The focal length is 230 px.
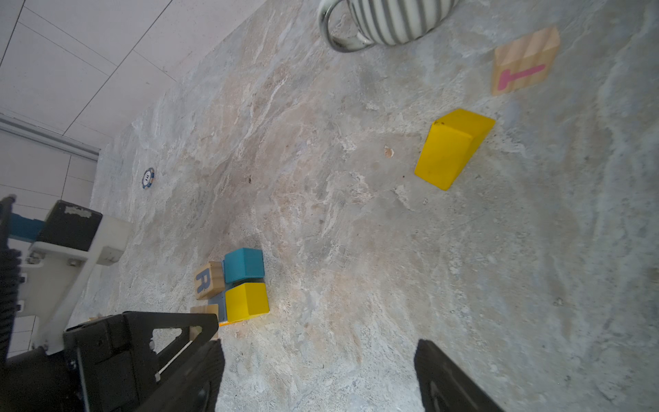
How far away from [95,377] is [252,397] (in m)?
0.149

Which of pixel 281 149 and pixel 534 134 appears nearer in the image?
pixel 534 134

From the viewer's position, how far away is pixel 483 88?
0.591 ft

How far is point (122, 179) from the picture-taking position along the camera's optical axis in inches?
20.91

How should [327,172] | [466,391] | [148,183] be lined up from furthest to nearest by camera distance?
1. [148,183]
2. [327,172]
3. [466,391]

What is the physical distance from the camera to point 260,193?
0.286m

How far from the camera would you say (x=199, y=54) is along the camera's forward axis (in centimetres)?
44.8

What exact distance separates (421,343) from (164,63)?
61.3 centimetres

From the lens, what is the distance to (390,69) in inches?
8.82

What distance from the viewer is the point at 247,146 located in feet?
1.037

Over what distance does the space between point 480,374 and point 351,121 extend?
0.219 m

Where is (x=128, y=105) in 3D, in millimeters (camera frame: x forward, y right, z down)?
(545, -443, -259)

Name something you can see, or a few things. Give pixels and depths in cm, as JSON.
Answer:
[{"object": "yellow wedge block", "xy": [453, 150], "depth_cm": 16.2}, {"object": "tower", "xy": [232, 289], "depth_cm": 23.9}]

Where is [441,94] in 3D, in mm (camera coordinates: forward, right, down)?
(195, 105, -100)

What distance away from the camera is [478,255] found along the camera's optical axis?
16.2 centimetres

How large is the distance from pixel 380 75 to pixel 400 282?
187mm

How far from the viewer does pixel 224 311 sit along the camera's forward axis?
23.8cm

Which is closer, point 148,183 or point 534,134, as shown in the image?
point 534,134
